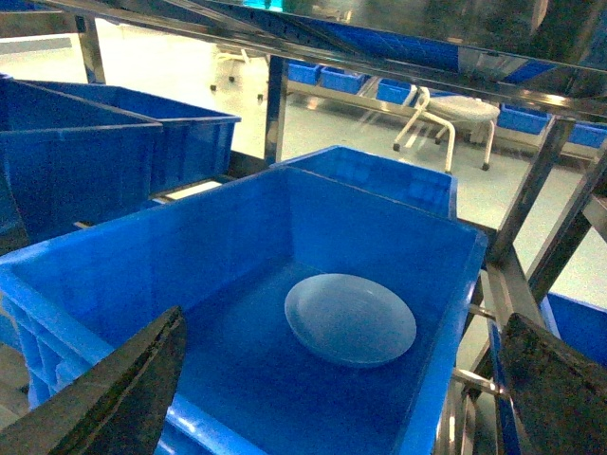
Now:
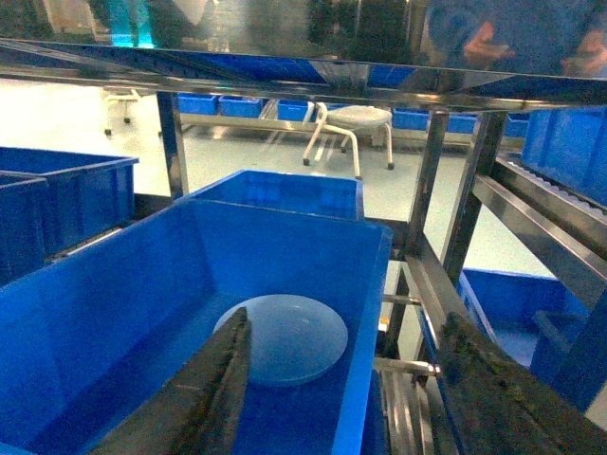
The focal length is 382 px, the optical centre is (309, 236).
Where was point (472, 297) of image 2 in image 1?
[552, 323]
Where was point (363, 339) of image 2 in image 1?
[443, 344]
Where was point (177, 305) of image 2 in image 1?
[256, 265]
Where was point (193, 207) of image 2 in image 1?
[287, 174]
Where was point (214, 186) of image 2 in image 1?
[308, 157]
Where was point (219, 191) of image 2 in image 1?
[311, 163]
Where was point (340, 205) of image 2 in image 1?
[428, 198]
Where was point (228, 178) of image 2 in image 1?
[322, 151]
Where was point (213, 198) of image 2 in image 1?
[307, 169]
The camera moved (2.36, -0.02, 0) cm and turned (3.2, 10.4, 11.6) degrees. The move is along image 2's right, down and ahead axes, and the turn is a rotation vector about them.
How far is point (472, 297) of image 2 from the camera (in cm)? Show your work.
In image 1: (552, 323)
Lens distortion: small
Corrected for the turn = (552, 323) rotated by (-3.2, -10.4, -11.6) degrees = (479, 296)
Parallax in x = 479 - 472 = 7 px, too small to triangulate
Estimated depth ≈ 109.3 cm
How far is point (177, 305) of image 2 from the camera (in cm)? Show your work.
In image 1: (256, 265)
Lens distortion: small
Corrected for the turn = (256, 265) rotated by (-3.2, -10.4, -11.6) degrees = (192, 306)
Parallax in x = 192 - 177 = 15 px
Pixels from centre = 192 - 309 = -117 px
Depth = (focal length · move right - pixels from centre · move ahead) / parallax = (382 · 2.36 - (-117) · 0) / 15 = (901.52 - 0) / 15 = 901.52 / 15 = 60.1 cm
